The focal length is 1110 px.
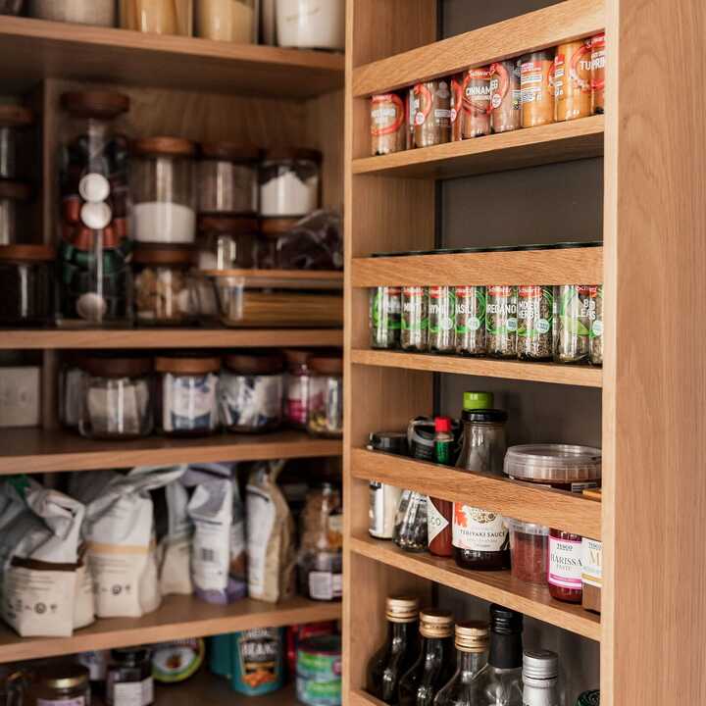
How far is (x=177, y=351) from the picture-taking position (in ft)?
6.70

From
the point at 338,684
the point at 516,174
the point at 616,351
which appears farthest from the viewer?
the point at 338,684

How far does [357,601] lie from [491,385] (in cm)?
39

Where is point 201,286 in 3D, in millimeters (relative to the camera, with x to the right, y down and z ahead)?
(-279, -122, 2039)

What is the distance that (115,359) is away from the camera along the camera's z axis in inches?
75.2

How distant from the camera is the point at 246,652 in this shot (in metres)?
2.04

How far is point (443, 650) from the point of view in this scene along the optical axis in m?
1.57

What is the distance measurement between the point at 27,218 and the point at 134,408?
0.49 m

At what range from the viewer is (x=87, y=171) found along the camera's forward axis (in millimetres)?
1938

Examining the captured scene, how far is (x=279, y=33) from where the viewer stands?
6.44 ft

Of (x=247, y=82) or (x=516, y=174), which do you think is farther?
(x=247, y=82)

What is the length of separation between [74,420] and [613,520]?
1.18 metres

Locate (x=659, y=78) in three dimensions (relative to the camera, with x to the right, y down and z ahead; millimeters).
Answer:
(322, -288, 1161)

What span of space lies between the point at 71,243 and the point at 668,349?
45.1 inches

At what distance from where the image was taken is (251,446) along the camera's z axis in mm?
1916

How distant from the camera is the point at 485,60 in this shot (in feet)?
4.46

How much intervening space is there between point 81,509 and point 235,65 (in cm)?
81

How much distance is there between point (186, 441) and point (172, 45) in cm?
67

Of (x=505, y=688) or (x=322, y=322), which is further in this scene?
(x=322, y=322)

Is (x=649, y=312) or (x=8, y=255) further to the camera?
(x=8, y=255)

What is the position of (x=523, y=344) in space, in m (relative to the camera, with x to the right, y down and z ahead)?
(0.21, -0.01, 1.34)

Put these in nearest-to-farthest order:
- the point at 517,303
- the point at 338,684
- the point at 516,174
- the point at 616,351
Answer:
the point at 616,351, the point at 517,303, the point at 516,174, the point at 338,684

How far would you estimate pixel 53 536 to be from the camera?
180 cm
